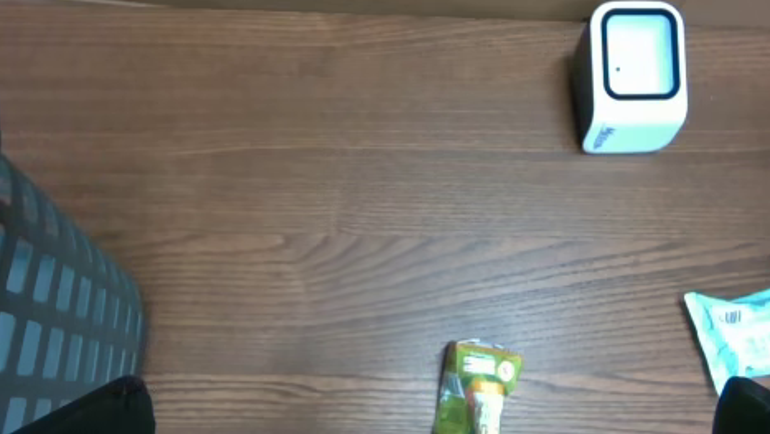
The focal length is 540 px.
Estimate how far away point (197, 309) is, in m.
0.460
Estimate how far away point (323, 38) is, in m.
0.565
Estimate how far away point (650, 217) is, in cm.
51.4
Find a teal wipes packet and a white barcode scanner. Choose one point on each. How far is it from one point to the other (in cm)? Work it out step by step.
Teal wipes packet: at (754, 342), depth ~ 47.5 cm
White barcode scanner: at (629, 61), depth ~ 48.6 cm
Gap across the image ~ 27.6 cm
Depth gap = 48.6 - 47.5 = 1.1 cm
Straight-line distance = sqrt(gap across the image**2 + depth gap**2) = sqrt(27.6**2 + 1.1**2) = 27.6 cm
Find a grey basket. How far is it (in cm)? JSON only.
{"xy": [20, 325], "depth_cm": 25.9}
